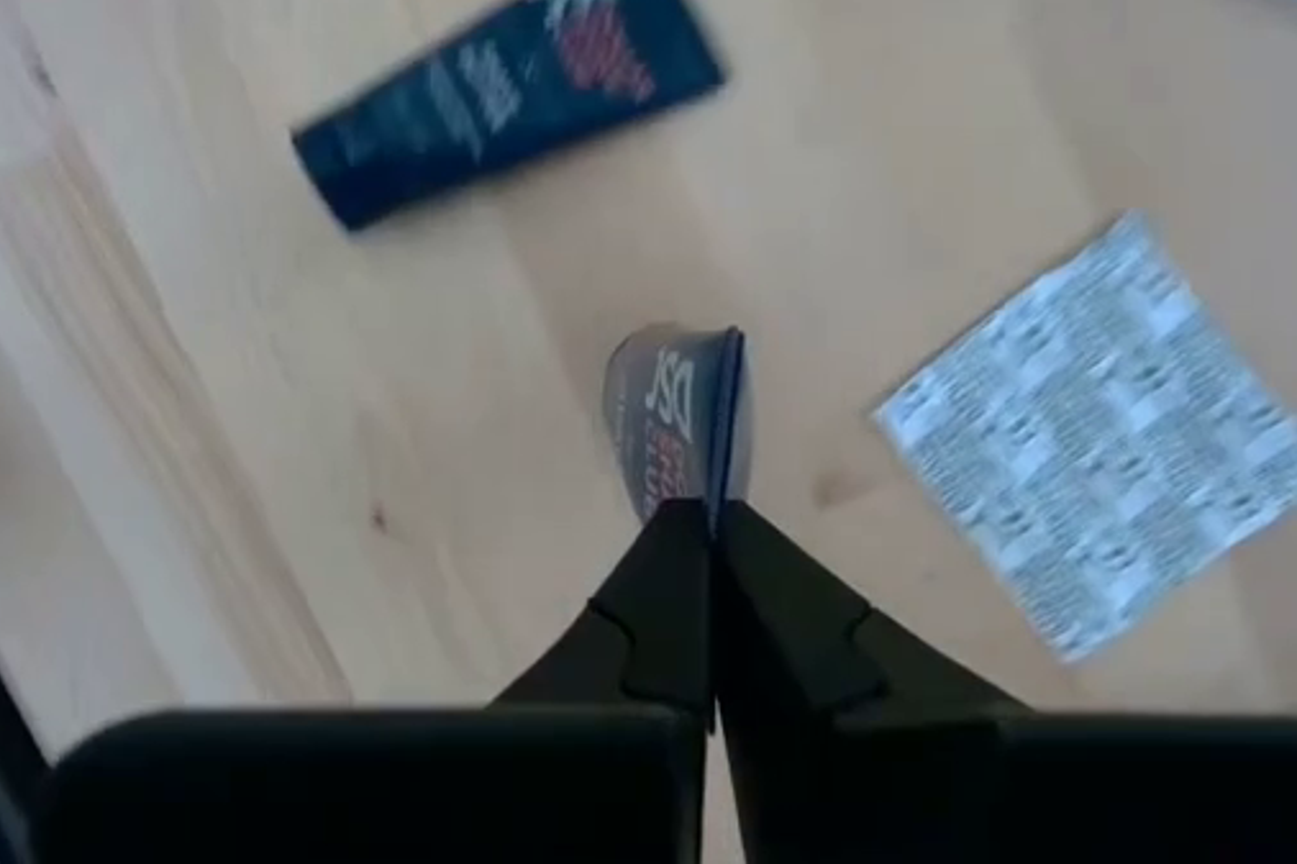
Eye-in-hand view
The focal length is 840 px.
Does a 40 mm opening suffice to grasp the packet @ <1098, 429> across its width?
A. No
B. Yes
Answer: A.
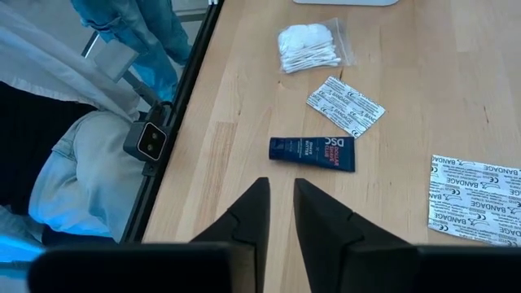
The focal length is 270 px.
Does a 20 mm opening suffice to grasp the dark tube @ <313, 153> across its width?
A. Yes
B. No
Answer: B.
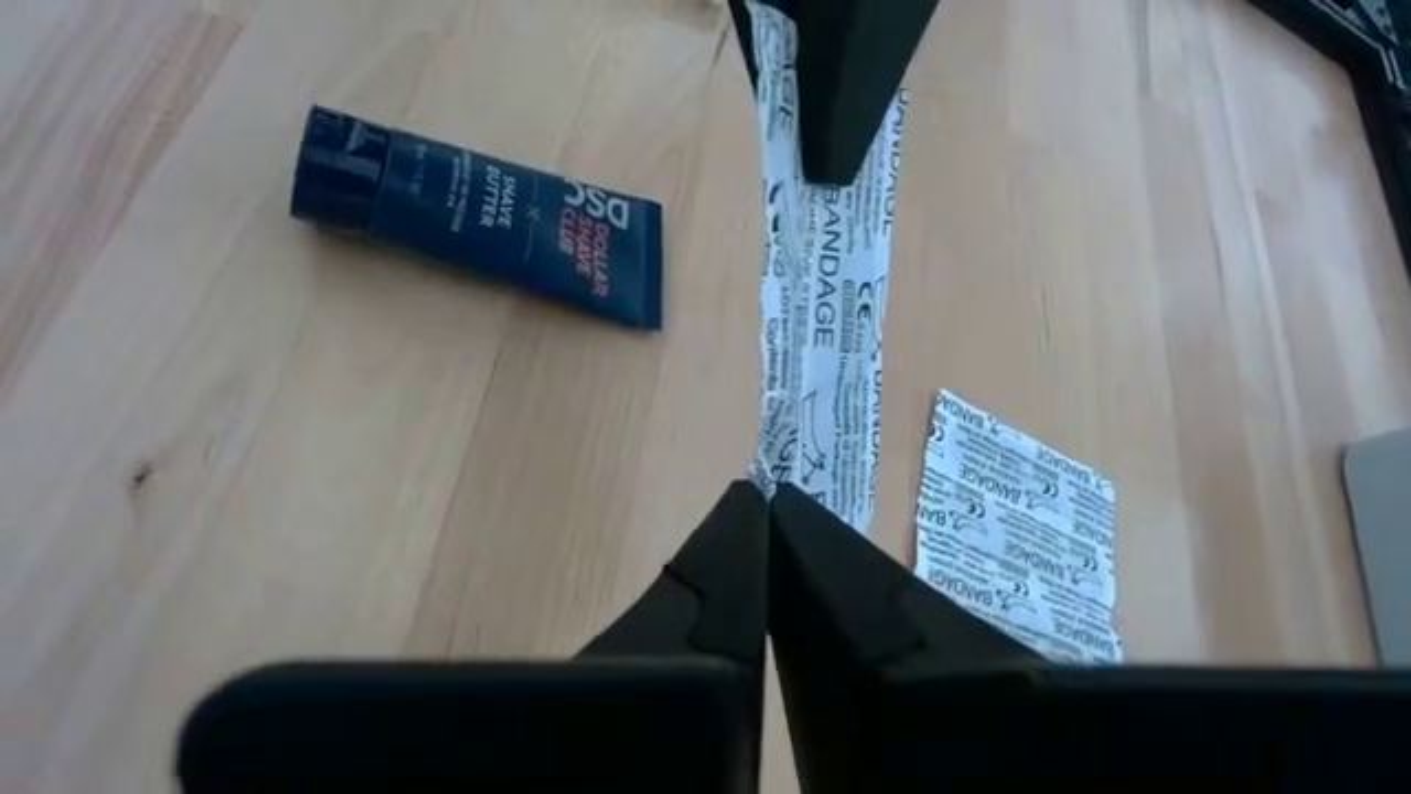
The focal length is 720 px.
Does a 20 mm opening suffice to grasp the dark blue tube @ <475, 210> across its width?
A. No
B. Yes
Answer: A.
